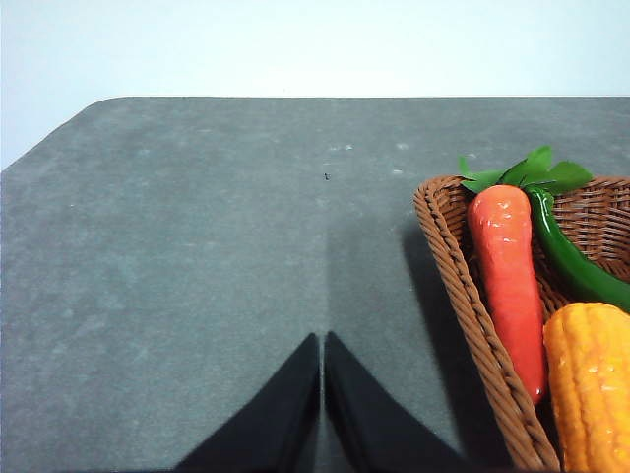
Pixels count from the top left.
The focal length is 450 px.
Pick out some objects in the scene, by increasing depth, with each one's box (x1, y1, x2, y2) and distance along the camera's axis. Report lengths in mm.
yellow corn cob: [544, 303, 630, 473]; 208 mm
green chili pepper: [524, 186, 630, 312]; 284 mm
red carrot: [468, 185, 546, 404]; 285 mm
brown wicker basket: [413, 176, 630, 470]; 339 mm

